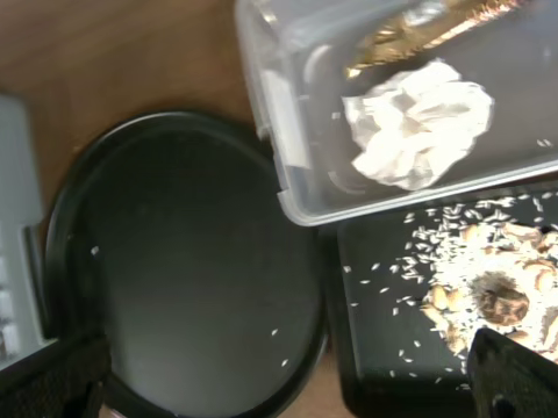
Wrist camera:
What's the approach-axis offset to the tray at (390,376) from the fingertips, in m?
around 0.186 meters
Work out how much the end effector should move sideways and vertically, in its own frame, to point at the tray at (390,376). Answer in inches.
right 3.8 inches; down 8.7 inches
